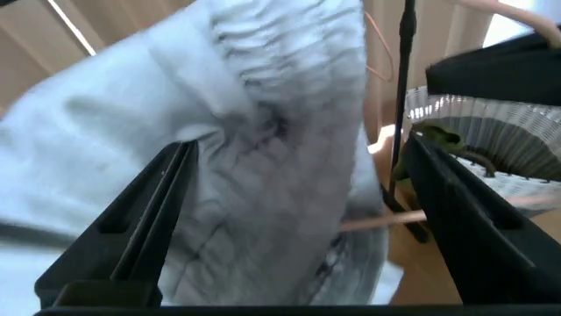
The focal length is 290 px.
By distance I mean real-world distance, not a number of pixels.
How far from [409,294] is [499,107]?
2.199ft

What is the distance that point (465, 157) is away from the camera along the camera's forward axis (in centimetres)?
72.8

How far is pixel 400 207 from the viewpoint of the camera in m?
1.13

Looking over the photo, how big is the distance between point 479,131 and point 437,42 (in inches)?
15.14

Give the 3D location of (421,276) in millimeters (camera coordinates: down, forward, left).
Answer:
(418, 978, -503)

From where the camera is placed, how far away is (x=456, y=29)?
43.87 inches

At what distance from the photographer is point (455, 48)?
117.9 centimetres

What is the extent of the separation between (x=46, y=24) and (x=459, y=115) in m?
1.15

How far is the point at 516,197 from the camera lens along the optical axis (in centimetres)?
71.7

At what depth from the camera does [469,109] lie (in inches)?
36.92

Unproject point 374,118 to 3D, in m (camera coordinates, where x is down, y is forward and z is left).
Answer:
(-0.157, 1.218, -0.422)

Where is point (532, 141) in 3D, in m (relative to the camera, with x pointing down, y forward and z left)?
(-0.041, 0.865, -0.786)

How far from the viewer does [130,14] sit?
0.62 meters

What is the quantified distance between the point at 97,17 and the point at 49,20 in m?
0.08

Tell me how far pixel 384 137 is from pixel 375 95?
27.2 centimetres

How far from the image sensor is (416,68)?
1.15m

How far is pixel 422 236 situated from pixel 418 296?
8.26 inches

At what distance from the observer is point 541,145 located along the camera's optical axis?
840 millimetres
